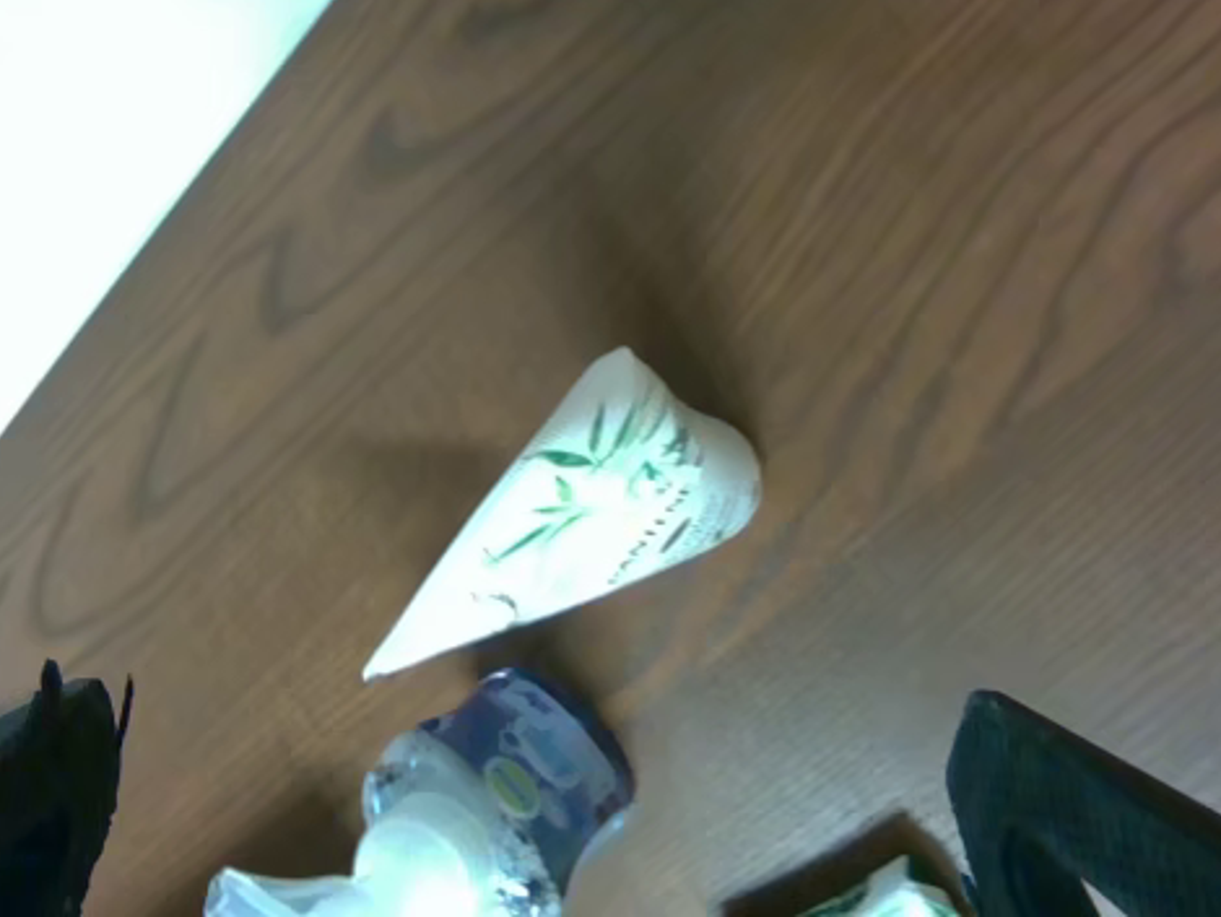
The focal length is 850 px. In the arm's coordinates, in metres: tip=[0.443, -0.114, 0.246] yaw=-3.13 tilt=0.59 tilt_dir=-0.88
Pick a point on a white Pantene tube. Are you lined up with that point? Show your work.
White Pantene tube: pixel (624, 492)
Going straight down, the gripper lands at: (788, 546)
Gap right in the image: about -0.014 m
Gap up in the image: about 0.027 m
Image right, in the arm's axes = (cos(yaw), sin(yaw)) = (cos(-3.13), sin(-3.13)) = (-1.000, -0.012)
Image up, in the arm's axes = (-sin(yaw), cos(yaw)) = (0.012, -1.000)
Move = gap right * image right + gap up * image up = -0.014 * (-1.000, -0.012) + 0.027 * (0.012, -1.000) = (0.014, -0.027) m
New position = tip + move = (0.443, -0.114) + (0.014, -0.027) = (0.457, -0.141) m
Distance to move = sqrt(0.014^2 + (-0.027)^2) = 0.030 m
Lined up (within 0.02 m)? 0.030 >= 0.02, so no
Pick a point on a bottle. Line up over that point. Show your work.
Bottle: pixel (497, 791)
Going straight down, the gripper lands at: (788, 546)
Gap right in the image: about -0.084 m
Gap up in the image: about -0.077 m
Image right, in the arm's axes = (cos(yaw), sin(yaw)) = (cos(-3.13), sin(-3.13)) = (-1.000, -0.012)
Image up, in the arm's axes = (-sin(yaw), cos(yaw)) = (0.012, -1.000)
Move = gap right * image right + gap up * image up = -0.084 * (-1.000, -0.012) + (-0.077) * (0.012, -1.000) = (0.083, 0.078) m
New position = tip + move = (0.443, -0.114) + (0.083, 0.078) = (0.526, -0.036) m
Distance to move = sqrt(0.083^2 + 0.078^2) = 0.114 m
Lined up already (within 0.02 m)? 0.114 >= 0.02, so no
